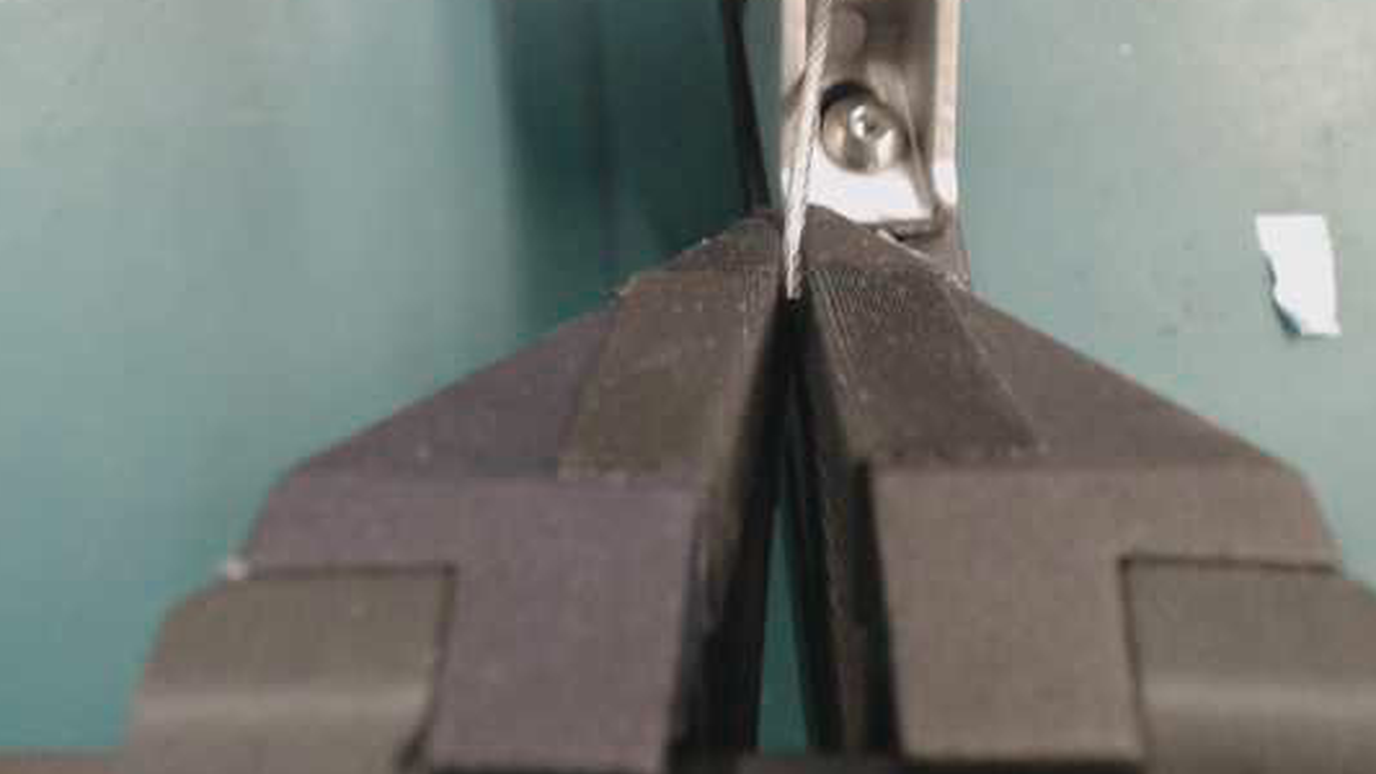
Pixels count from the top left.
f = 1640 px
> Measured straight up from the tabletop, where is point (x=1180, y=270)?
~0 mm.
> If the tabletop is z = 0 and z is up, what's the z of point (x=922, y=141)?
~41 mm.
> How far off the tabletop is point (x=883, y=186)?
~38 mm.
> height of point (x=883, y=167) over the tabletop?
~38 mm.
